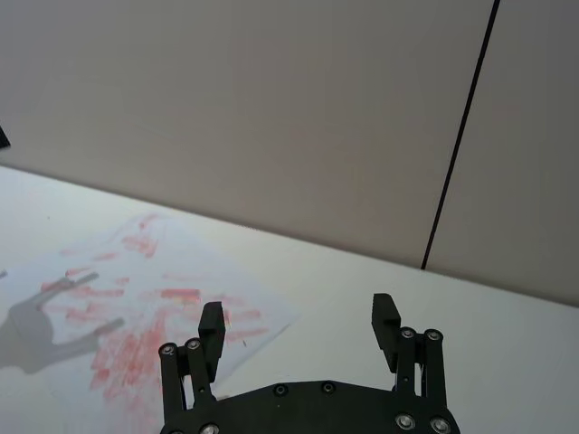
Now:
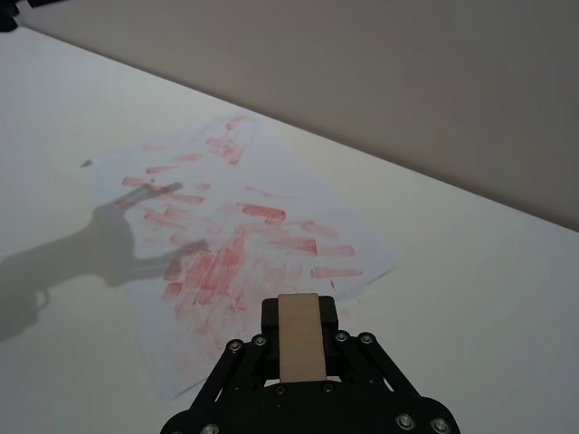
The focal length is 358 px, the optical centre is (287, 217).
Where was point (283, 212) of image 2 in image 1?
[198, 292]
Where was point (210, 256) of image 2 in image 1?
[134, 340]
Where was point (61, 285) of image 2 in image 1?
out of view
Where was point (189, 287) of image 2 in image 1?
[116, 370]
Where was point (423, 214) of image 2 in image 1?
[312, 275]
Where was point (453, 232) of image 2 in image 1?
[336, 285]
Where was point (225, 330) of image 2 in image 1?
[154, 402]
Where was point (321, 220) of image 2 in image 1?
[230, 293]
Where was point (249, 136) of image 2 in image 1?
[161, 231]
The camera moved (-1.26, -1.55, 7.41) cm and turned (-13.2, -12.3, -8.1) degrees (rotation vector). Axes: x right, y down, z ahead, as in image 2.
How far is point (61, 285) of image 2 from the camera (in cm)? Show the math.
Same point in image 1: out of view, so can't triangulate
Depth by eye ≈ 28.5 cm
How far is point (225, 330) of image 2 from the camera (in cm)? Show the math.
Same point in image 1: (154, 402)
Lens distortion: small
Corrected for the turn = (154, 402) rotated by (13.2, 12.3, 8.1) degrees = (227, 288)
Disparity in y = 288 - 330 = -42 px
Pixels from centre = 288 - 217 = 71 px
Depth = (focal length · move down - pixels from centre · move ahead) / disparity = (358 · (-1.55) - 71 · 7.41) / (-42) = (-554.9 - 526.11) / (-42) = -1081.01 / (-42) = 25.7 cm
